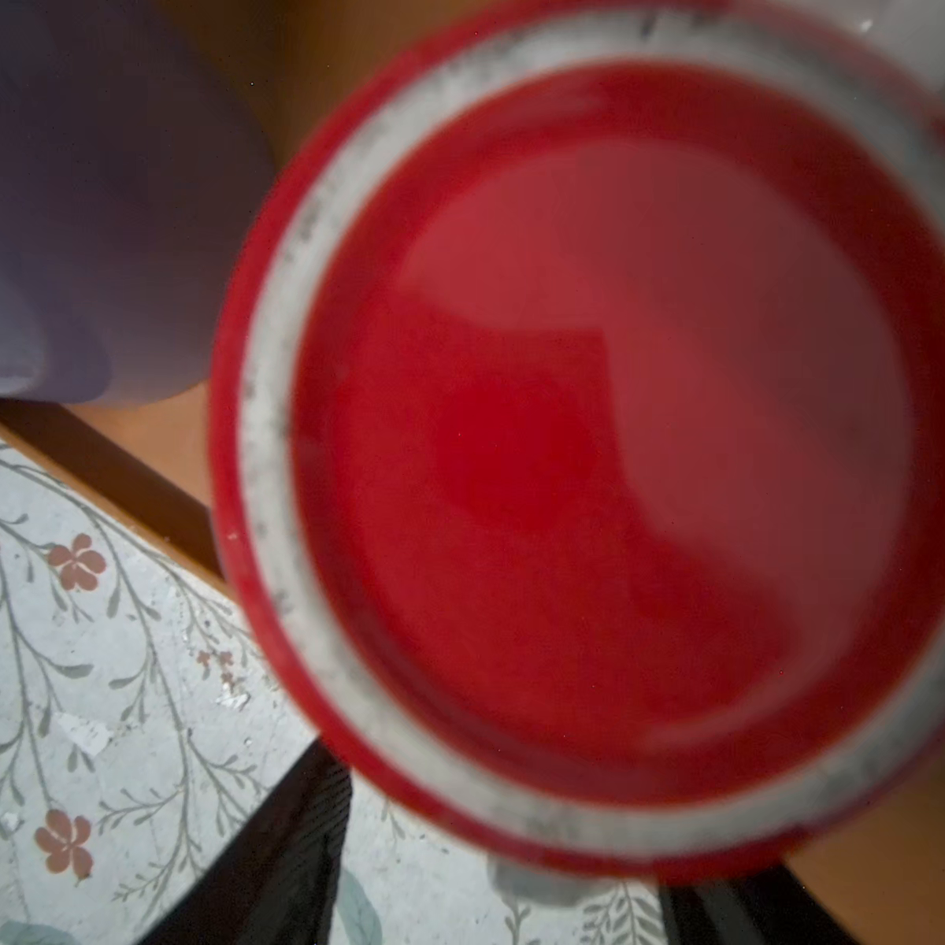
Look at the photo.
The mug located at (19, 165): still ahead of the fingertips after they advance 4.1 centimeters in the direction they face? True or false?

False

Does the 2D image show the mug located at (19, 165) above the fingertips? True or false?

True

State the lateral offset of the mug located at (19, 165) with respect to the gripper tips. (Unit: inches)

2.6 inches left

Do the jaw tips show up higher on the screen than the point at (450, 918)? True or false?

True

